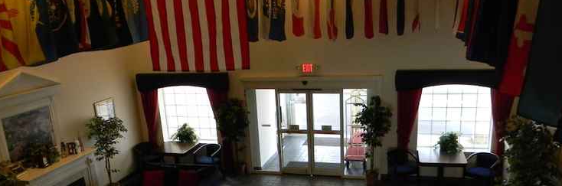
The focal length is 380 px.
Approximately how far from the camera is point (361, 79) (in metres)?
8.24

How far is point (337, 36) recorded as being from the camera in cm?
801

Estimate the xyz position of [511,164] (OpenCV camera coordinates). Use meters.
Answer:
(3.54, 1.10, 5.75)

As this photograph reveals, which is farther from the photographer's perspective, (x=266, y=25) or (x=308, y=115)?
(x=308, y=115)

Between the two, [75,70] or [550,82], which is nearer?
[550,82]

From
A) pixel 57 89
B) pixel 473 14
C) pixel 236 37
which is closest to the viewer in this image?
pixel 473 14

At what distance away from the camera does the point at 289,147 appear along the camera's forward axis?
9.56 m

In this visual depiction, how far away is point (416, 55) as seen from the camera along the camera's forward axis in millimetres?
7900

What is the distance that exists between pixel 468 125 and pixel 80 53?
28.5 ft

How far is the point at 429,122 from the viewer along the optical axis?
27.7ft

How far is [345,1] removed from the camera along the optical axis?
718 cm

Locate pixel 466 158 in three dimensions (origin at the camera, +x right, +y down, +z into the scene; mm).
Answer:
(4062, 1424, 8199)

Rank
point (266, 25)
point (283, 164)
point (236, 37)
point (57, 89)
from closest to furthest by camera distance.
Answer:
1. point (236, 37)
2. point (266, 25)
3. point (57, 89)
4. point (283, 164)

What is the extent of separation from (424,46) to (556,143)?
10.1ft

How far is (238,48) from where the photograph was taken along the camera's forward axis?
5.13 meters

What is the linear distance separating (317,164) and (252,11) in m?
4.87

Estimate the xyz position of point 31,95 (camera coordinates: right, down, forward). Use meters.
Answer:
(-4.69, 0.04, 7.07)

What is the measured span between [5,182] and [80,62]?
328 cm

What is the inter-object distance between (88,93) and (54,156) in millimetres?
1685

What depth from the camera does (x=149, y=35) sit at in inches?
206

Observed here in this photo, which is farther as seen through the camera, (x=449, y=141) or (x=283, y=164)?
(x=283, y=164)

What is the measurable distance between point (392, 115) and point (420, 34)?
6.17 ft

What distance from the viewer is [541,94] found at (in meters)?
2.72
